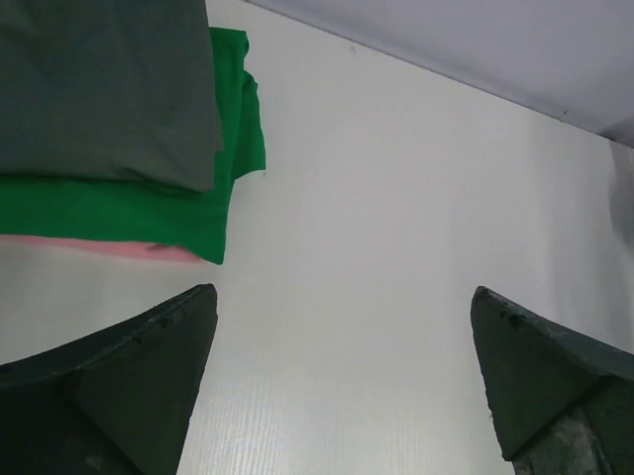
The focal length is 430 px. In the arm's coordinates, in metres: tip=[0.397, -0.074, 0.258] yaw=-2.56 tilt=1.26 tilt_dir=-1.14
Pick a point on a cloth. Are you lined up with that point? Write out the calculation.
Cloth: at (156, 213)
Where the gripper would land if it went straight down: (224, 356)
Gap right in the picture ≈ -0.069 m
Gap up in the picture ≈ 0.098 m
Picture right, in the arm's axes = (cos(yaw), sin(yaw)) = (cos(-2.56), sin(-2.56)) = (-0.836, -0.549)
Picture up, in the arm's axes = (-sin(yaw), cos(yaw)) = (0.549, -0.836)
Move = gap right × picture right + gap up × picture up = -0.069 × (-0.836, -0.549) + 0.098 × (0.549, -0.836) = (0.111, -0.044) m
Goal = tip + move = (0.397, -0.074) + (0.111, -0.044) = (0.508, -0.118) m
Length of the move = √(0.111² + (-0.044)²) = 0.119 m
Lined up (within 0.02 m)? 0.119 ≥ 0.02, so no
